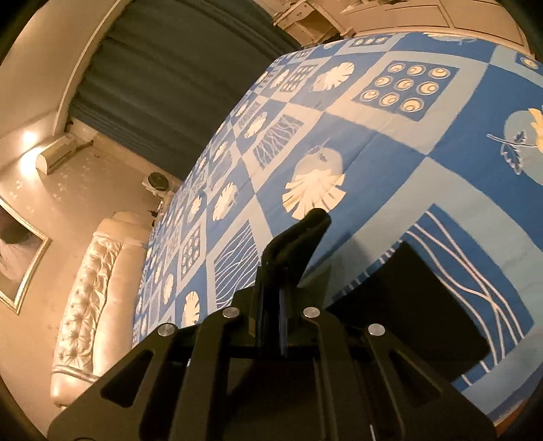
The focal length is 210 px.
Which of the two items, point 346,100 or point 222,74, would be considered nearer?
point 346,100

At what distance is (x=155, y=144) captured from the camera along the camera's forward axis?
7.301 feet

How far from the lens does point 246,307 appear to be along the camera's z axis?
0.304 ft

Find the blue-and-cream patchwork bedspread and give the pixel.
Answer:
(390, 142)

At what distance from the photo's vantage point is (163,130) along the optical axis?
216.6 cm

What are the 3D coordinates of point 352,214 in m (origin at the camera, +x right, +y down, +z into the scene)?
(0.093, -0.007, 0.231)

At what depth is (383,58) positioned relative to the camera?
0.949ft

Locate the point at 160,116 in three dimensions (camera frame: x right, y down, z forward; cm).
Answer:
(-137.0, -127.2, 204.7)

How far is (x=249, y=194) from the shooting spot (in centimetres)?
47.5

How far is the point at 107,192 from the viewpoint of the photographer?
170.6cm

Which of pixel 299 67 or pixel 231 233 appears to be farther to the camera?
pixel 299 67

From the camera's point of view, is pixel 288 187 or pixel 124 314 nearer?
pixel 288 187

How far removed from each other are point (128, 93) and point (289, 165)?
2628 mm

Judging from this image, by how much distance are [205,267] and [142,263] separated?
4.245 feet

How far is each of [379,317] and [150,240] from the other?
188.6cm

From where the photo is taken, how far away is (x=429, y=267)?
138 millimetres

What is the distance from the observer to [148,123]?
80.05 inches

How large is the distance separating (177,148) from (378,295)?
2747 mm
